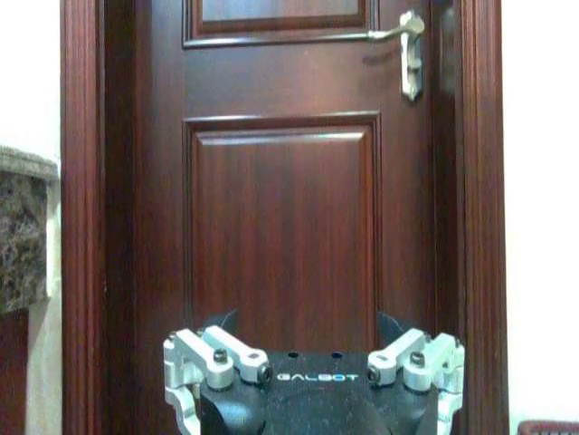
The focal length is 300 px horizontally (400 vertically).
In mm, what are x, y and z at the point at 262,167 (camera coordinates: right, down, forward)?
(-74, -87, 647)

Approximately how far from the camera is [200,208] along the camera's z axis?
0.65m

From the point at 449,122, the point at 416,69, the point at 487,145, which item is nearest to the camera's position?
the point at 487,145

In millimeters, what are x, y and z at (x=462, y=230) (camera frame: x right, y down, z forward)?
(304, 15, 531)

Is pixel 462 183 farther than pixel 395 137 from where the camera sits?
No

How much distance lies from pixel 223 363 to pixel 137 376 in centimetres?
64.1

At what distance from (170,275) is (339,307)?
379 mm

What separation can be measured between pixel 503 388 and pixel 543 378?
0.284 feet

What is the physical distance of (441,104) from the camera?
596 mm

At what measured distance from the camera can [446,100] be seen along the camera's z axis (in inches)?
22.77

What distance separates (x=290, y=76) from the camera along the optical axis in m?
0.65

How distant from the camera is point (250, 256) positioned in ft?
2.11

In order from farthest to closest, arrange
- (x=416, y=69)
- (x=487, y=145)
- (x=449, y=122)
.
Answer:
(x=416, y=69) → (x=449, y=122) → (x=487, y=145)

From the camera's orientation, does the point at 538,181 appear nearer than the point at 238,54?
Yes

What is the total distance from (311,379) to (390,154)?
1.880 feet

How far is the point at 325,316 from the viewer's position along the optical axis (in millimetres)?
635

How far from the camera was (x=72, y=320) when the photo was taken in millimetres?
531

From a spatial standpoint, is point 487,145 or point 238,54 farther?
point 238,54

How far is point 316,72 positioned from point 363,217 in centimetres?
26.3

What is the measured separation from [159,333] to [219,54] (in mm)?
488

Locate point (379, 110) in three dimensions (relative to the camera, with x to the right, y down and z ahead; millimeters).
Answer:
(183, -180, 639)

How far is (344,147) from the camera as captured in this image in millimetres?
641

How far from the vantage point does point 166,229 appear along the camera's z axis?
25.51 inches
